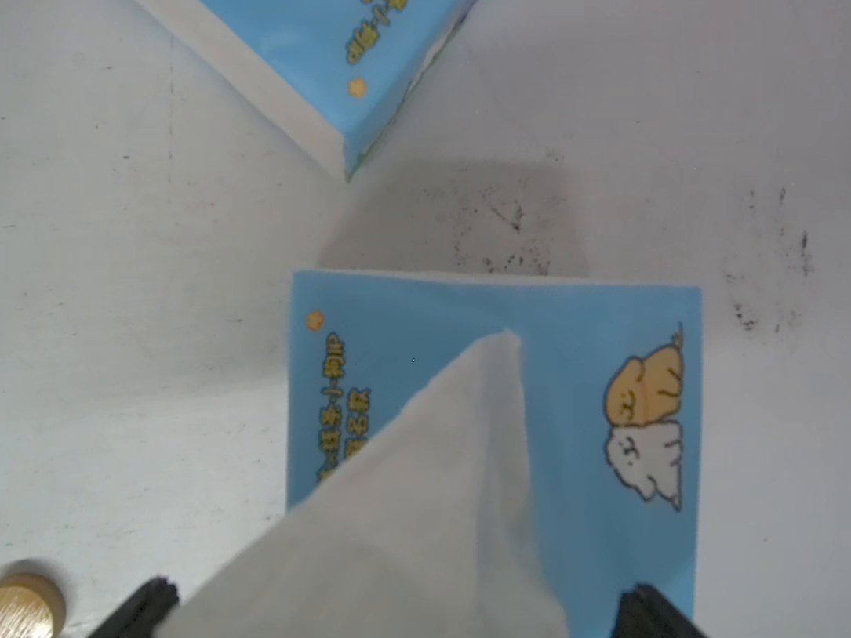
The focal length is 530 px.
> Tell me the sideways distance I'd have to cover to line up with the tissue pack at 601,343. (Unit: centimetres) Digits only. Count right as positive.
+5
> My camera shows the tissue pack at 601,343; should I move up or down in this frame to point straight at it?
up
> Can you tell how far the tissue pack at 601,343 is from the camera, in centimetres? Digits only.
12
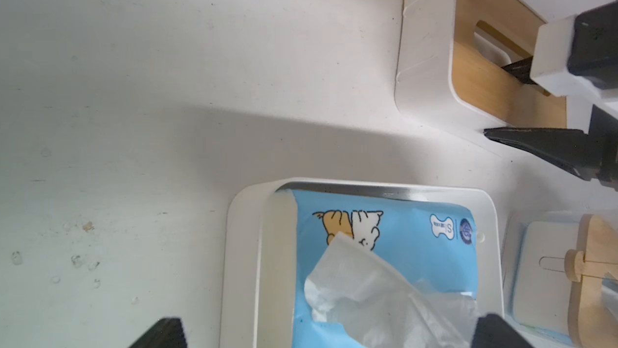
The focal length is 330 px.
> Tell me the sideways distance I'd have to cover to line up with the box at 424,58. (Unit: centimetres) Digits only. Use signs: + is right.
+7
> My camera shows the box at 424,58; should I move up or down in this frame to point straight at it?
up
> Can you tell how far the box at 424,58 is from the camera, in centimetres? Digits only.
26
